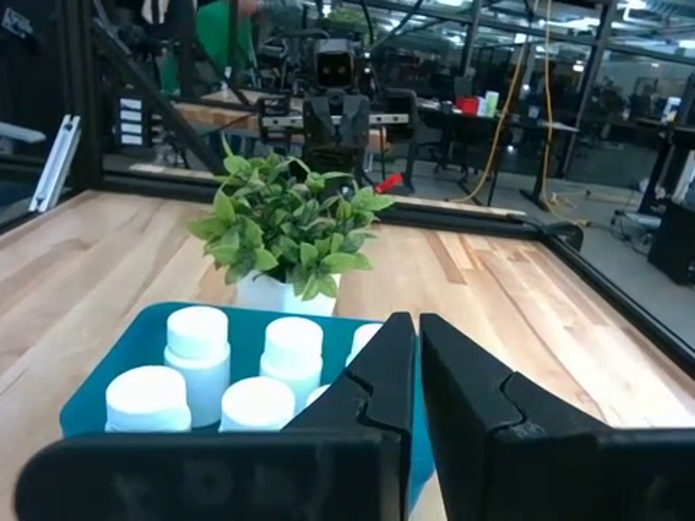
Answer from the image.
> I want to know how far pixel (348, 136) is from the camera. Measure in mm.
525 mm.
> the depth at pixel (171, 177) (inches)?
30.6 in.
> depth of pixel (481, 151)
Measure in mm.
4092 mm.
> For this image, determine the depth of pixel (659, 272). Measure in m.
3.155 m.
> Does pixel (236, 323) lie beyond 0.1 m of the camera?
Yes.
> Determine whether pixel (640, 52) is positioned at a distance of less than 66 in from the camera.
No.
